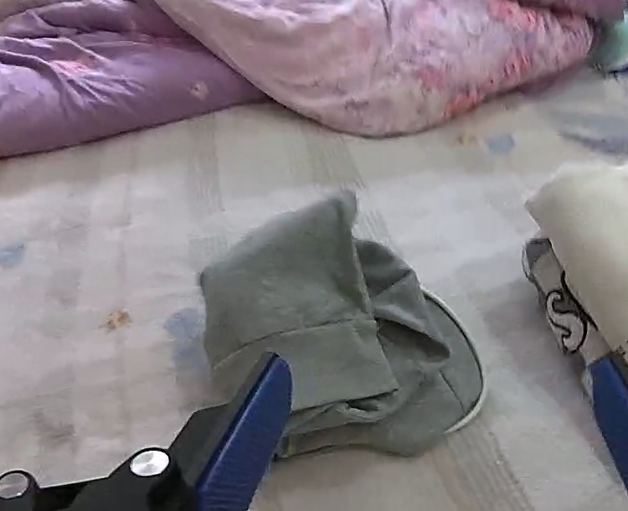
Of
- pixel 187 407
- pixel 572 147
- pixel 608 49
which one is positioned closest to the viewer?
pixel 187 407

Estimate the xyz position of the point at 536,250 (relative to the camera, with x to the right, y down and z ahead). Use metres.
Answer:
(0.236, -0.005, 0.515)

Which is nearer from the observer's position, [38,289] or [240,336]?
[240,336]

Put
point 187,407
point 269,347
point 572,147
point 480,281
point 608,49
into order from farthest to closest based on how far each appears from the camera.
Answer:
1. point 608,49
2. point 572,147
3. point 480,281
4. point 187,407
5. point 269,347

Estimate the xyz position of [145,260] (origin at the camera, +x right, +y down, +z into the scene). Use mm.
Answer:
(-220, 7, 645)

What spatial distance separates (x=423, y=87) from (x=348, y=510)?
651 mm

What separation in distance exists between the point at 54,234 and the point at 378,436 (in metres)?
0.540

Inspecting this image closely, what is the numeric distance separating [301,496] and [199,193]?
0.455 m

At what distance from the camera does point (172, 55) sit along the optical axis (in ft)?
2.940

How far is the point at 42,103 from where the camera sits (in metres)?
0.833

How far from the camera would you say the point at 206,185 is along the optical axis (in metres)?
0.747

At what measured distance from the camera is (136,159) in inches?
31.82

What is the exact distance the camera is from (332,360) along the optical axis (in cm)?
42.6

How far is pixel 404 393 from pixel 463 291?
0.186m

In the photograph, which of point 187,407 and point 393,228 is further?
point 393,228

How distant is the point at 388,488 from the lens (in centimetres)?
42.1

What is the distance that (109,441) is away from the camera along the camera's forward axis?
47.1 centimetres

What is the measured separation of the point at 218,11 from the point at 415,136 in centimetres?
43.1

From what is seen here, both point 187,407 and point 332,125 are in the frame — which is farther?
point 332,125

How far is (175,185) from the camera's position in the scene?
2.473 ft

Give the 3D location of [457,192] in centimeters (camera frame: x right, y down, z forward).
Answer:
(20.2, -9.0, 70.9)

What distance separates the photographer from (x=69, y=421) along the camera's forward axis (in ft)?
1.594
